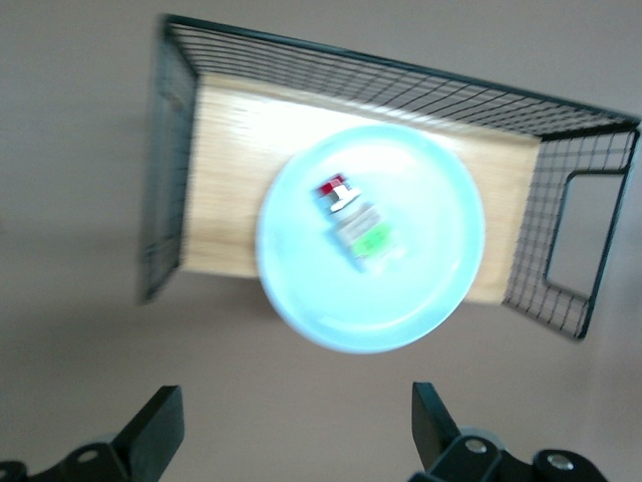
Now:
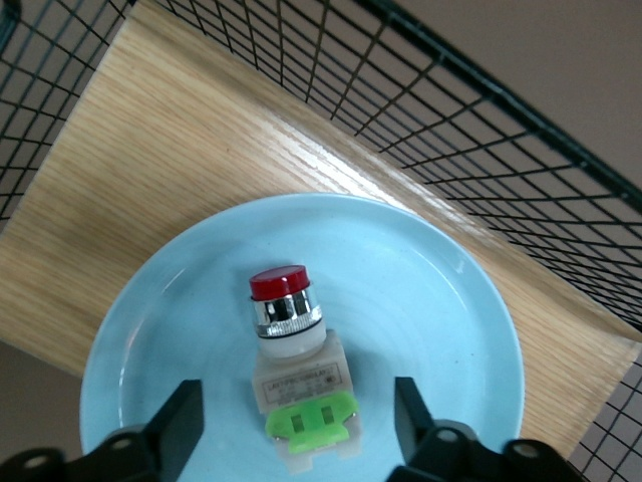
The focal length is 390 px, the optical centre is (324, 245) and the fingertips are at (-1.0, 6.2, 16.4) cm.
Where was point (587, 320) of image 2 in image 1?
[501, 143]
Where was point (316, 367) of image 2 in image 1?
[366, 214]
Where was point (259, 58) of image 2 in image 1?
[273, 77]
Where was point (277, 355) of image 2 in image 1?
[344, 217]
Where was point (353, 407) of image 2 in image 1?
[391, 227]
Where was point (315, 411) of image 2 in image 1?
[374, 235]
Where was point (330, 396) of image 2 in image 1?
[378, 225]
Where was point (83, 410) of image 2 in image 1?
[268, 280]
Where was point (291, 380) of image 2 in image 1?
[356, 225]
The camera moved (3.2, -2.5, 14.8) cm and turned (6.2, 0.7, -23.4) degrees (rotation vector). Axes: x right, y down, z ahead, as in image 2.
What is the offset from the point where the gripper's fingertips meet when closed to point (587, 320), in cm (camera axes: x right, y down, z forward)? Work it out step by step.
In image 1: (501, 143)
Lens distortion: small
With the camera's turn undone = (501, 143) rotated by (-6.2, -0.7, 23.4) degrees = (510, 262)
Parallax in x = 510 − 587 = -77 px
Pixels from centre = 510 − 324 = 186 px
Depth = (focal length × move right − pixels from centre × move ahead) / parallax = (390 × 3.2 − 186 × 14.8) / (-77) = (1248 − 2752.8) / (-77) = -1504.8 / (-77) = 19.5 cm
Right of the camera ≈ 13.3 cm
Down from the camera ≈ 3.8 cm
Offset = (right, down, depth) − fingertips = (13.3, 3.8, 19.5) − (-1.0, 6.2, 16.4) = (14.3, -2.4, 3.1) cm
Would the fingertips close on that exact spot? no
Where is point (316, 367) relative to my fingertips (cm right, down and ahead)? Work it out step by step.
In image 1: (366, 214)
Lens distortion: small
With the camera's turn undone = (366, 214) rotated by (-6.2, -0.7, 23.4) degrees = (362, 273)
Parallax in y = 273 − 367 = -94 px
Pixels from centre = 273 − 245 = 28 px
Depth = (focal length × move down − pixels from centre × move ahead) / parallax = (390 × (-2.5) − 28 × 14.8) / (-94) = (-975 − 414.4) / (-94) = -1389.4 / (-94) = 14.8 cm
Right of the camera = (x − centre x) × depth / focal length = (316 − 324) × 14.8 / 390 = -0.3 cm
Down from the camera = (y − centre y) × depth / focal length = (367 − 245) × 14.8 / 390 = 4.6 cm
Offset = (right, down, depth) − fingertips = (-0.3, 4.6, 14.8) − (-1.0, 6.2, 16.4) = (0.7, -1.6, -1.6) cm
Would the fingertips close on that exact spot? maybe
